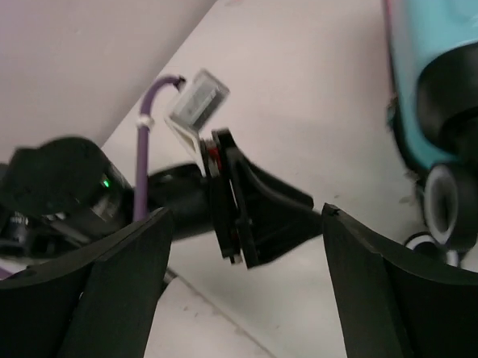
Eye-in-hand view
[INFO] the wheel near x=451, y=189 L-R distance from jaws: 4.6 inches to the right.
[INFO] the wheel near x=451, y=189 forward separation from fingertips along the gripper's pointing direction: 1.0 inches.
